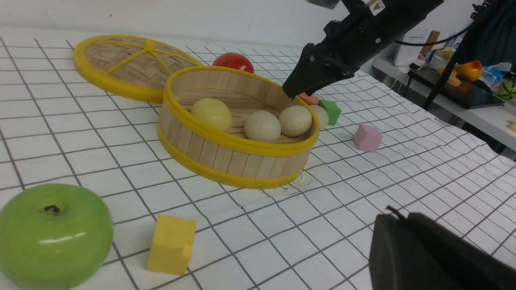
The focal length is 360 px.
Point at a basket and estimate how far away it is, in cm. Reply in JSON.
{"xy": [226, 141], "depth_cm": 41.5}
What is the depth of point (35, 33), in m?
0.61
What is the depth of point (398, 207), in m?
0.52
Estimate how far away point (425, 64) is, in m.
1.55
